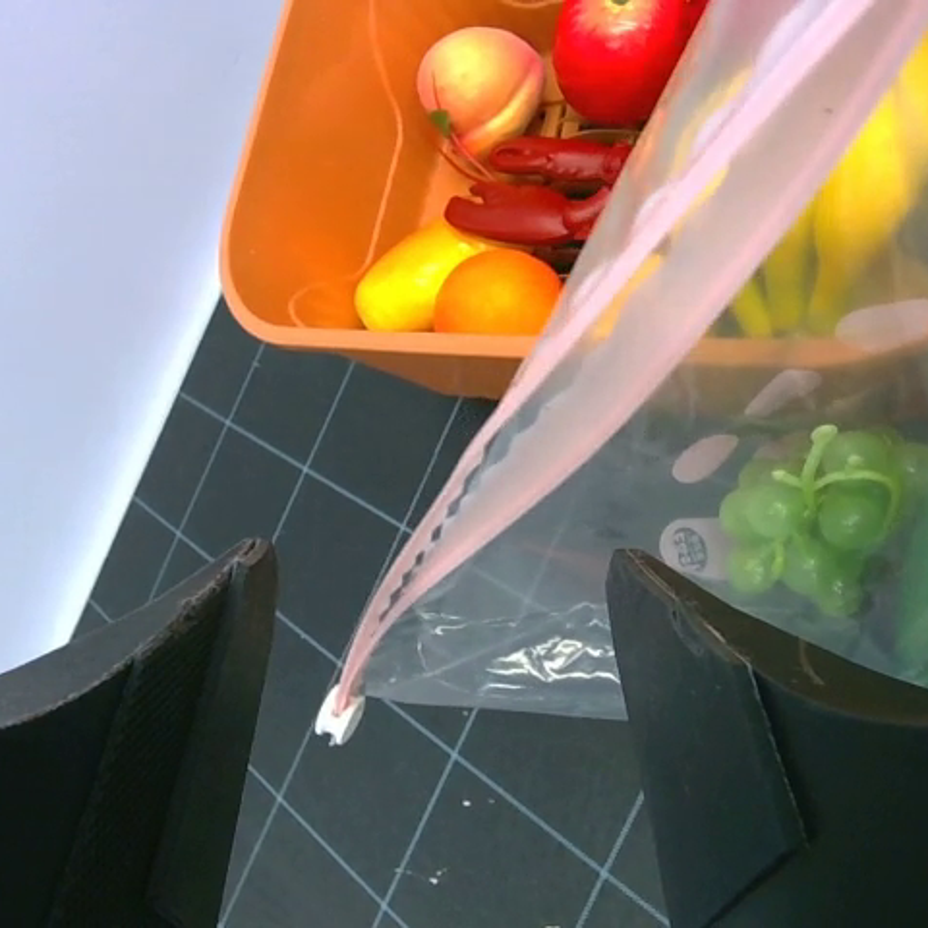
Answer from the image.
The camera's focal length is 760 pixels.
how far till the fingertips are even with the deeper red apple
[inches] Format: JSON
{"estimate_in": 13.4}
What forward distance along the tool axis separates the fingertips from the yellow fruit at (395,294) in inches? Format: JSON
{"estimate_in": 11.3}
Sideways, where's the yellow fruit at (395,294) compared to the fingertips in inches? Format: JSON Positive means right.
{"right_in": -1.3}
Is the deeper red apple on the gripper's right or left side? Format: JSON
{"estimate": "right"}
